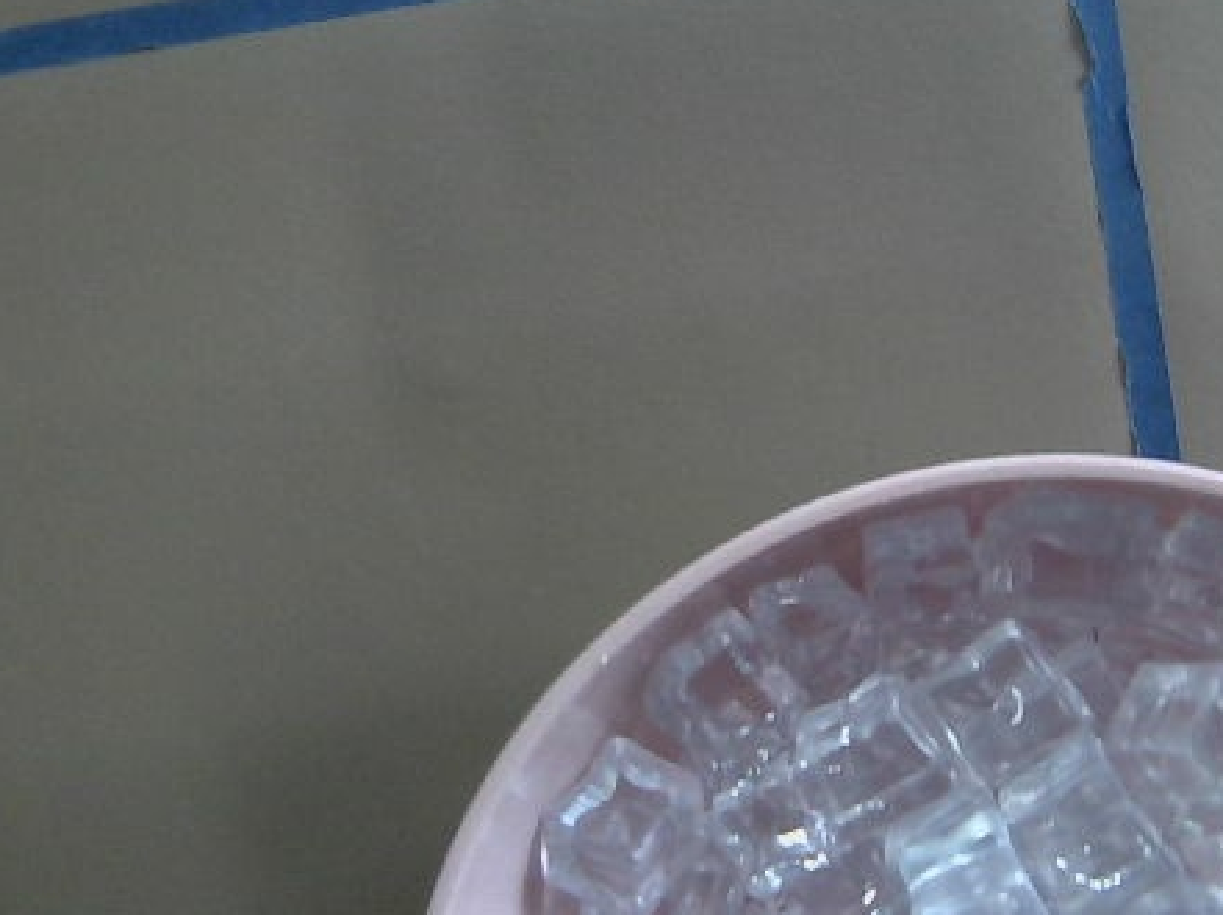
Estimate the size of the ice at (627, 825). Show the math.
Real size ≈ 3.0 cm
Endpoints: (575, 899), (671, 764)
Apparent size = √((671 − 575)² + (899 − 764)²) = 166 px
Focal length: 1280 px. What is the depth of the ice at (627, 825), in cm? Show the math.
Distance = focal length × real size ÷ apparent size = 1280 × 3.0 ÷ 166 = 23.1 cm
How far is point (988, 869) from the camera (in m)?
0.231
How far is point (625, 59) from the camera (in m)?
0.289
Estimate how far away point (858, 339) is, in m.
0.291
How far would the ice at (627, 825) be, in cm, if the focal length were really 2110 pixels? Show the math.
Distance = focal length × real size ÷ apparent size = 2110 × 3.0 ÷ 166 = 38.1 cm
